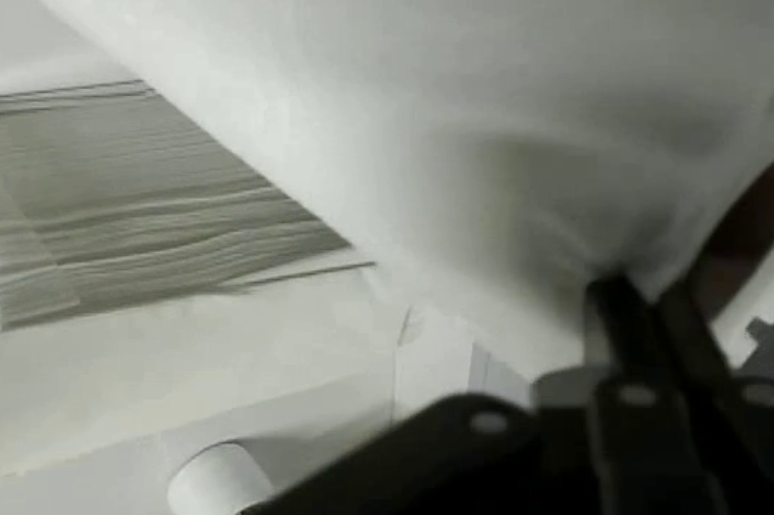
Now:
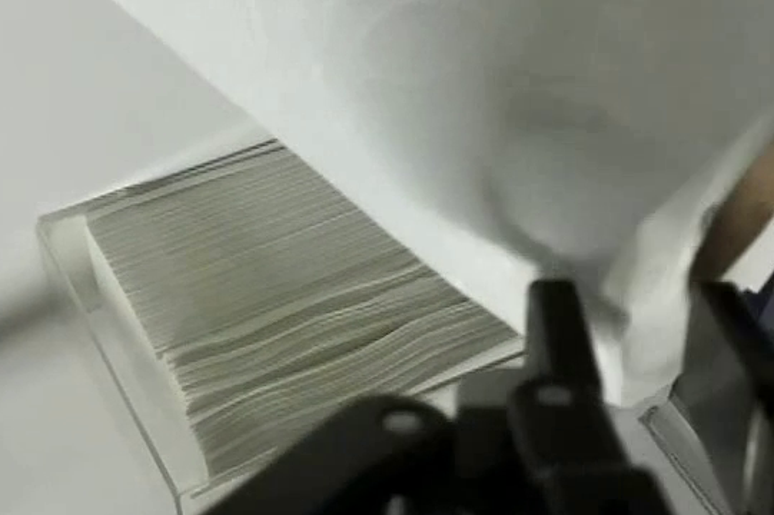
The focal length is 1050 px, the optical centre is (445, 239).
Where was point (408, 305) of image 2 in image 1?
[233, 220]
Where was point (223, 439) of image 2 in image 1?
[25, 299]
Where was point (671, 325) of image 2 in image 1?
moved
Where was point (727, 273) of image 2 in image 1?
moved
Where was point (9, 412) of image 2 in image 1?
out of view
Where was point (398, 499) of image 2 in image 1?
on the gripper
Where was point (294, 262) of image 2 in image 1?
[119, 178]
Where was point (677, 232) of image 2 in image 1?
moved
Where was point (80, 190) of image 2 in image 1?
out of view
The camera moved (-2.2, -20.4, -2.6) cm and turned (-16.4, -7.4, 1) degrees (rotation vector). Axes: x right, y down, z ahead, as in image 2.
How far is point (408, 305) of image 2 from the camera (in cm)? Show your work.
Match in image 1: (233, 220)
Lens distortion: small
Without the rotation = (233, 220) rotated by (16.4, 7.4, -1) degrees = (363, -85)
Shift in y = -85 - 305 = -390 px
Pixels from centre = -85 - 239 = -324 px
Depth = (focal length * move down - pixels from centre * move ahead) / shift = (1050 * (-20.4) - (-324) * (-2.6)) / (-390) = (-21420 - 842.4) / (-390) = -22262.4 / (-390) = 57.1 cm
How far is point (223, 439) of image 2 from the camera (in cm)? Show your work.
Match in image 1: (25, 299)
Lens distortion: small
Without the rotation = (25, 299) rotated by (16.4, 7.4, -1) degrees = (167, 4)
Shift in y = 4 - 439 = -435 px
Pixels from centre = 4 - 239 = -235 px
Depth = (focal length * move down - pixels from centre * move ahead) / shift = (1050 * (-20.4) - (-235) * (-2.6)) / (-435) = (-21420 - 611) / (-435) = -22031 / (-435) = 50.6 cm
